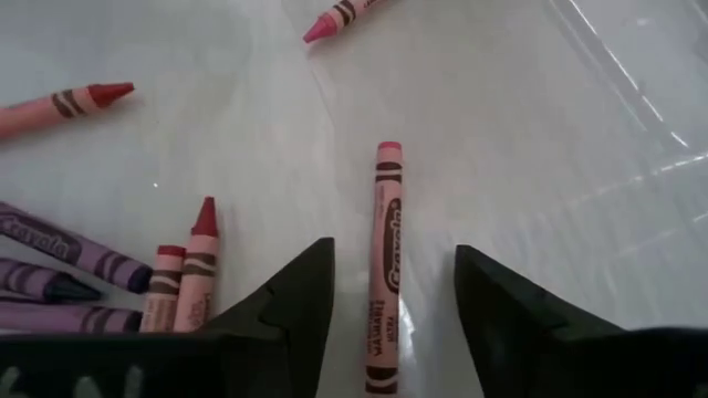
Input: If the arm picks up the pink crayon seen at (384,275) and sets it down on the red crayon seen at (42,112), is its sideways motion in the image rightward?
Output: no
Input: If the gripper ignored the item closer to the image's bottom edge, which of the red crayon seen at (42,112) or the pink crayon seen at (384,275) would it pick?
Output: the red crayon
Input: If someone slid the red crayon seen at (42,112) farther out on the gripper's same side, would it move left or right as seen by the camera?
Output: left
